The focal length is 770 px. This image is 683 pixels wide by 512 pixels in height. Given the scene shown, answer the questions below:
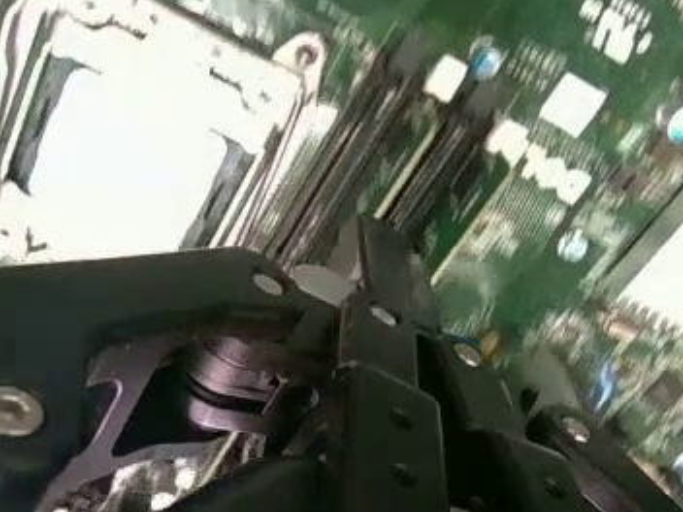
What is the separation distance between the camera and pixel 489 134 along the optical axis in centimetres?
18.8

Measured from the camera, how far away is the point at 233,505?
77 millimetres

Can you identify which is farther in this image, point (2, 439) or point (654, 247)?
point (654, 247)

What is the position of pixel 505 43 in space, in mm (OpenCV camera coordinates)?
(41, -52, 195)

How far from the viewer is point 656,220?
0.218 metres

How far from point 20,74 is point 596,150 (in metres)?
0.150

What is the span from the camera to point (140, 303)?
3.75 inches

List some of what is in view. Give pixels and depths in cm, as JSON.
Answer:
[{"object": "processor", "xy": [123, 156], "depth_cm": 20.0}]

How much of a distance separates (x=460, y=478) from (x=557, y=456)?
1.3 cm

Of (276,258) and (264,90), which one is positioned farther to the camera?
(276,258)

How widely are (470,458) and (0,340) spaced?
0.205 ft

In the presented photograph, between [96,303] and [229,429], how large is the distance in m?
0.028

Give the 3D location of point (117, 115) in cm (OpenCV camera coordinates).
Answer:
(-5.6, -3.5, 19.4)

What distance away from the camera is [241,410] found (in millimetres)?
110

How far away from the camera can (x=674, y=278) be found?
21.6cm

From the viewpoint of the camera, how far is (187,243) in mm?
214

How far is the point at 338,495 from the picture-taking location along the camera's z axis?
0.251 ft

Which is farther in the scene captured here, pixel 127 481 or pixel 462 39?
pixel 127 481
